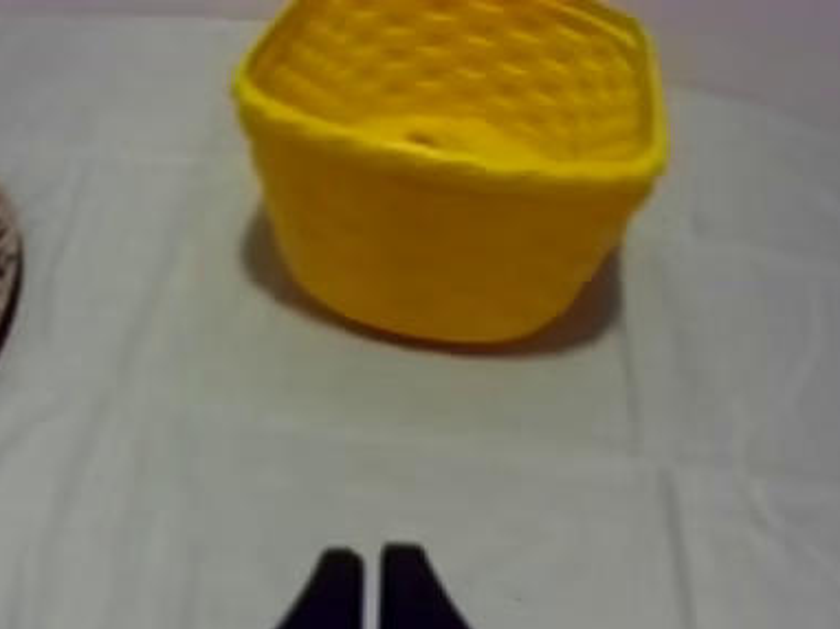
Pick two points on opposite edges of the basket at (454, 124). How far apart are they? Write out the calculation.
Real span ≈ 15.5 cm
Edge pixels: (260, 171), (658, 171)
Apparent span = 658 − 260 = 398 px
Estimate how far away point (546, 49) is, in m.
0.447
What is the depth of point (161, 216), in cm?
41.6
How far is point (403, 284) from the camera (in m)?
0.342
